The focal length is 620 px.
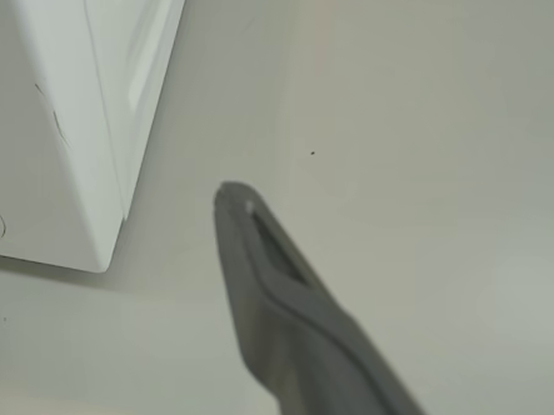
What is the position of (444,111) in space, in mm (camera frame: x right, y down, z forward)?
(115, -69, 478)

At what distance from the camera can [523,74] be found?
19.80 inches

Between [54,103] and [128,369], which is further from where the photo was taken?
[128,369]

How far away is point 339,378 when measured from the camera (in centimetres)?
7.7

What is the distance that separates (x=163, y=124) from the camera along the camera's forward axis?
0.450 meters

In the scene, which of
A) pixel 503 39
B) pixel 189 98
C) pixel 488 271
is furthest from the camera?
pixel 503 39

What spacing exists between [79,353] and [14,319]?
0.048 m

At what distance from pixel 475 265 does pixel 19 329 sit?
27.7cm

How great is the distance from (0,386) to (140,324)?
0.090 m

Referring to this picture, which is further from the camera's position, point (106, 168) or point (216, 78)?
point (216, 78)

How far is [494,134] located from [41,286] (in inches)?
12.68

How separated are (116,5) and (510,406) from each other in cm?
29.1

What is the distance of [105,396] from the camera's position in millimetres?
353

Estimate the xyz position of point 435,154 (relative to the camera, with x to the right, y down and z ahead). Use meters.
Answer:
(0.103, -0.038, 0.458)

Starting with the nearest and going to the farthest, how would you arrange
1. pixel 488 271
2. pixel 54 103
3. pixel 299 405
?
pixel 299 405 < pixel 54 103 < pixel 488 271

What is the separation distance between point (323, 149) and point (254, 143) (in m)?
0.046

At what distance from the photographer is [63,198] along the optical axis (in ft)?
0.925

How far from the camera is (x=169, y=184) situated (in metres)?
0.426

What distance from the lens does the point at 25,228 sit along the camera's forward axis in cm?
31.6

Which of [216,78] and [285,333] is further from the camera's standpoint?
[216,78]

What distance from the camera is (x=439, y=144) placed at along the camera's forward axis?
0.463 metres

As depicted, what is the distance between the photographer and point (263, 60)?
1.607 feet

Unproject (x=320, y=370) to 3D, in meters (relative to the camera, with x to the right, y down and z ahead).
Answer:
(0.004, 0.019, 0.078)
